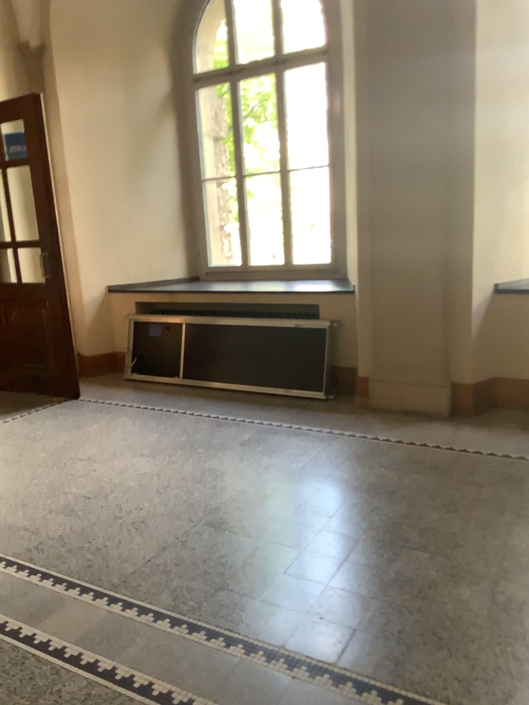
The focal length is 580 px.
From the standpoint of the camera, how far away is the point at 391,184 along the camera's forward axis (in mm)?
4191

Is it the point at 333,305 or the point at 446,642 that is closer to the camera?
the point at 446,642

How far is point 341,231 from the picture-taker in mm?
4781

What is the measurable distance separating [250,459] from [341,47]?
303 centimetres

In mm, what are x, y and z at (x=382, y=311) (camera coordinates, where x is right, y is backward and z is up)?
(910, -4406, 255)

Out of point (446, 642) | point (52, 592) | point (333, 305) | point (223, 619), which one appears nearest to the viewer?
point (446, 642)

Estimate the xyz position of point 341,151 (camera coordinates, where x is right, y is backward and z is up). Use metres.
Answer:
(0.61, -4.48, 1.50)

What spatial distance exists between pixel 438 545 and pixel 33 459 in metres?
2.71

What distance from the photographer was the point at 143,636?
6.88 ft

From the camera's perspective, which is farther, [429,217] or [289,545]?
[429,217]

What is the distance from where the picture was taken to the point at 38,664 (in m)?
2.00

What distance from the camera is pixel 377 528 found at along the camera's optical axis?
275 cm

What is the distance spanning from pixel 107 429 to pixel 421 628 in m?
2.97

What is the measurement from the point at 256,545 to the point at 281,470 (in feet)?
2.79

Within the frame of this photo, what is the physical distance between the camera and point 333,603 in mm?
2234

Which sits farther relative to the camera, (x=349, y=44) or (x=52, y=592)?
(x=349, y=44)

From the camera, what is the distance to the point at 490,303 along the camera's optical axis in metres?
4.30

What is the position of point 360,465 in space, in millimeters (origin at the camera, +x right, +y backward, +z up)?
(592, -3514, -732)

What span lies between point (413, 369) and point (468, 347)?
437mm

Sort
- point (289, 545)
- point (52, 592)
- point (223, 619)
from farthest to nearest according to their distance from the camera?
point (289, 545)
point (52, 592)
point (223, 619)

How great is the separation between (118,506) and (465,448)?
7.03 ft

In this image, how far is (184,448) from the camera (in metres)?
3.92

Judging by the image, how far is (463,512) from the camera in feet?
9.37
